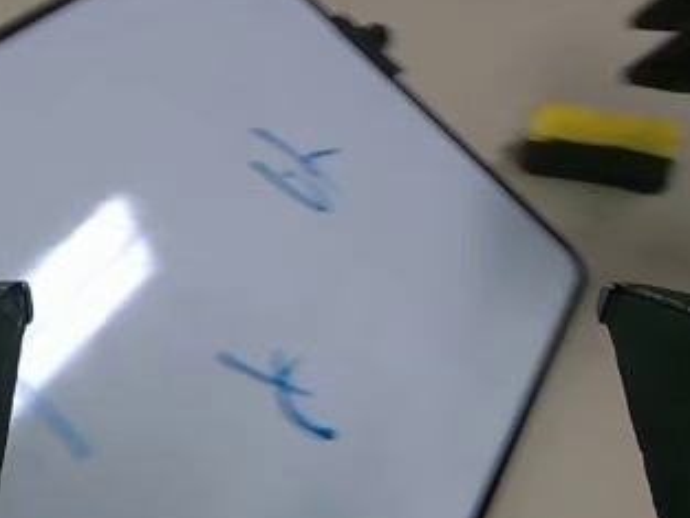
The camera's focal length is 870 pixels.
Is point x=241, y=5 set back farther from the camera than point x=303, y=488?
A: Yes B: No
A: Yes
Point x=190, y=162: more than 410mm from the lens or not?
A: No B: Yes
A: No
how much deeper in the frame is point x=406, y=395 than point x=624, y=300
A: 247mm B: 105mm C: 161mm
C: 161mm
